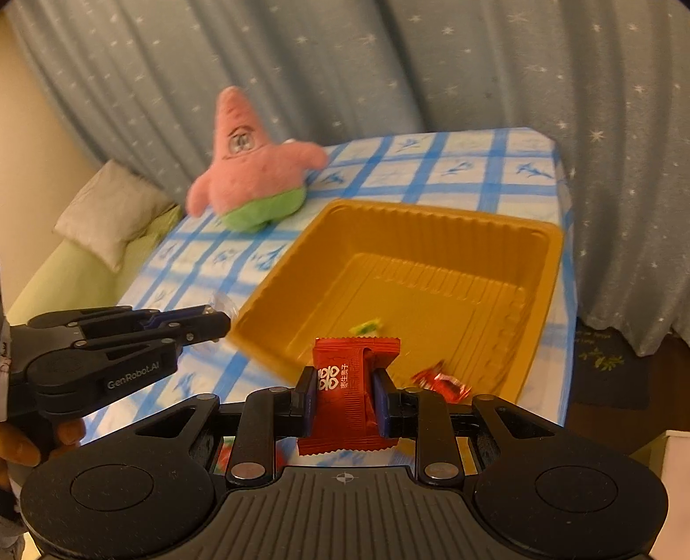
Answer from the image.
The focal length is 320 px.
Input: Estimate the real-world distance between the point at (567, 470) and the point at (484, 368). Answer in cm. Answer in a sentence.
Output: The vector from the point at (567, 470) to the point at (484, 368) has a length of 23 centimetres.
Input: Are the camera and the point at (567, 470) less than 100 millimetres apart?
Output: yes
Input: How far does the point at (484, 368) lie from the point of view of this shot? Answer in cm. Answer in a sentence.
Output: In this image, the depth of the point at (484, 368) is roughly 26 centimetres.
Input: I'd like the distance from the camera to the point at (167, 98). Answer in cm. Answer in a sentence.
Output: From where the picture was taken, the point at (167, 98) is about 85 centimetres away.
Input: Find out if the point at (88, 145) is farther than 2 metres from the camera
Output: no
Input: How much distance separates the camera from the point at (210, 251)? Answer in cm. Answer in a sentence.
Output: The camera sees the point at (210, 251) at a depth of 59 centimetres.
